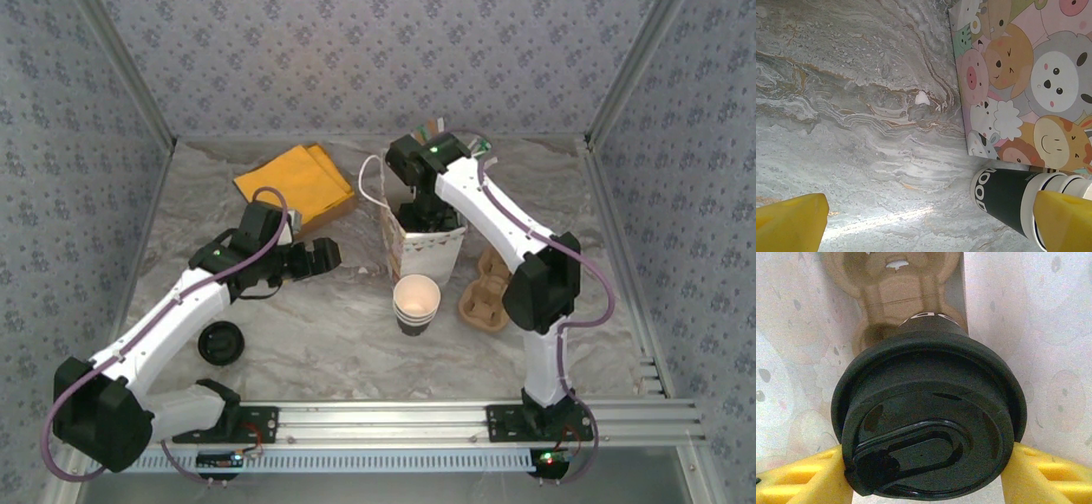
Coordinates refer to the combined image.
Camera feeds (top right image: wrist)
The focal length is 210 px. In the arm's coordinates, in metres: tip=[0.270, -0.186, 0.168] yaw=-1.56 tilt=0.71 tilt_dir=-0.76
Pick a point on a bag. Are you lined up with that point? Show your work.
Bag: pixel (1023, 79)
Spot straight below the gripper: (857, 162)
Gap right in the picture ≈ 0.128 m
Gap up in the picture ≈ 0.084 m
Picture right, in the arm's axes = (cos(yaw), sin(yaw)) = (cos(-1.56), sin(-1.56)) = (0.011, -1.000)
Picture up, in the arm's axes = (-sin(yaw), cos(yaw)) = (1.000, 0.011)
Move = gap right × picture right + gap up × picture up = 0.128 × (0.011, -1.000) + 0.084 × (1.000, 0.011) = (0.085, -0.127) m
Goal = tip + move = (0.270, -0.186) + (0.085, -0.127) = (0.355, -0.313) m
Distance to move = √(0.085² + (-0.127)²) = 0.153 m
Lined up (within 0.02 m)? 0.153 ≥ 0.02, so no
